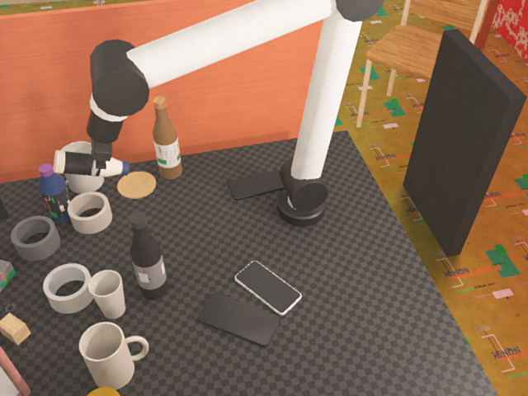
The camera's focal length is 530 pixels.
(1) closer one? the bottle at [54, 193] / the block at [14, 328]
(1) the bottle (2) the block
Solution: 2
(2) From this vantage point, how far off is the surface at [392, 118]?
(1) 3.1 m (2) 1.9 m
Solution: 1
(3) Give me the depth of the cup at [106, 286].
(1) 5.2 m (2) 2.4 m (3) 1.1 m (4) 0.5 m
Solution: 3
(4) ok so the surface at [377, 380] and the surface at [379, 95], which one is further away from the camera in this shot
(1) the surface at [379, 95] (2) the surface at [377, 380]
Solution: 1
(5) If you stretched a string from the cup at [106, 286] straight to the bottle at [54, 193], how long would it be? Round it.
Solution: 0.3 m
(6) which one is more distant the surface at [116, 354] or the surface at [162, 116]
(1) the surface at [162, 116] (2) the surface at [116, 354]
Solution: 1
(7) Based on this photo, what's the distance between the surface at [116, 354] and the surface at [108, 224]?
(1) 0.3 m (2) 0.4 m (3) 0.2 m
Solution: 2
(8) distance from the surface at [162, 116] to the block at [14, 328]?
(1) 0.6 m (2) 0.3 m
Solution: 1
